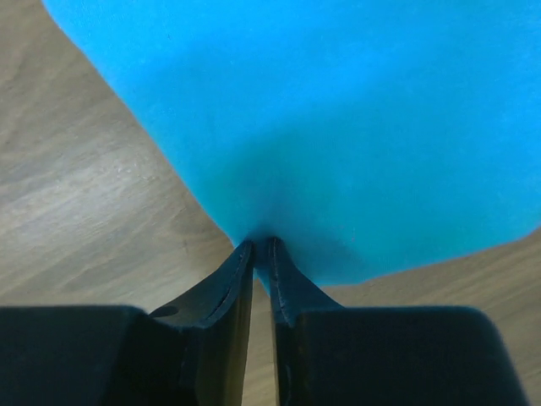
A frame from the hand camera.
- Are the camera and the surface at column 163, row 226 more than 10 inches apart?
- Nope.
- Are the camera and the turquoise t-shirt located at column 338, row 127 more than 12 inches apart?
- Nope.
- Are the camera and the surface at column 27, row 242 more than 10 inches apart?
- Nope.
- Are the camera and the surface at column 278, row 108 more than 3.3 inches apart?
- Yep.
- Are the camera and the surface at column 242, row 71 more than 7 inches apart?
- Nope.
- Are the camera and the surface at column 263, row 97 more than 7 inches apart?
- Nope.
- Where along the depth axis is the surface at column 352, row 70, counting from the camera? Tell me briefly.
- Estimated at 5.0 inches.
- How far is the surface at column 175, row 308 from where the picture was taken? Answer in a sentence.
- Its depth is about 3.0 inches.
